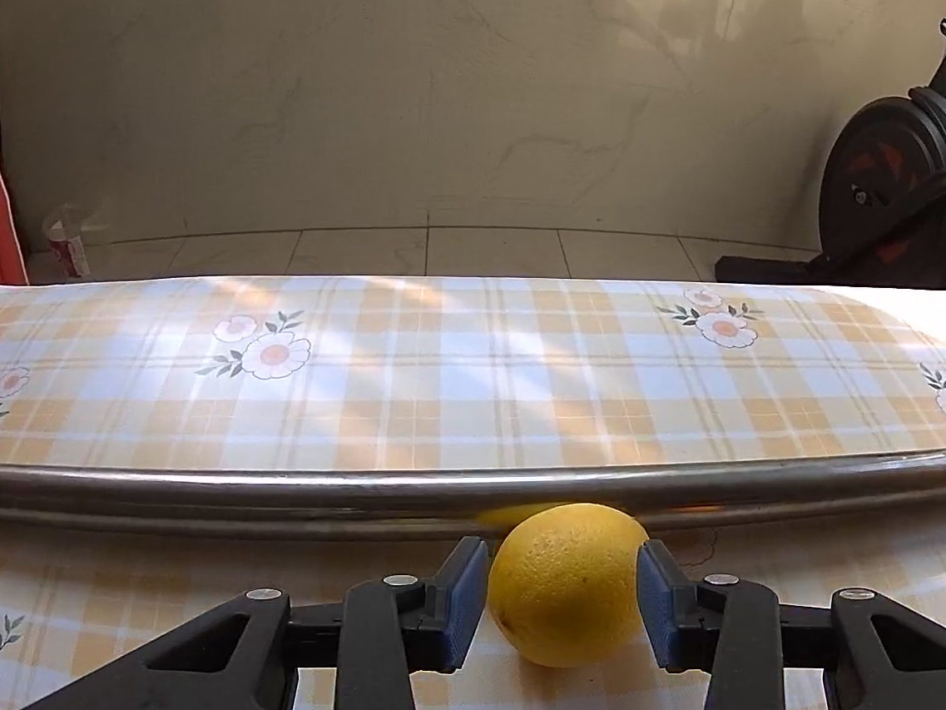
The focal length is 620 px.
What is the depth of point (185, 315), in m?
0.333
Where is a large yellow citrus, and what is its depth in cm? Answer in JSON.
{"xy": [562, 573], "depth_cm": 19.0}
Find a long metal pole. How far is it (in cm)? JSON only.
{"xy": [678, 494], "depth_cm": 25.0}
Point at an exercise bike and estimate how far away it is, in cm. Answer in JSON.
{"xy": [918, 209], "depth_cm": 97.2}
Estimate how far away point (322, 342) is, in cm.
32.9
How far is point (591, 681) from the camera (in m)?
0.214
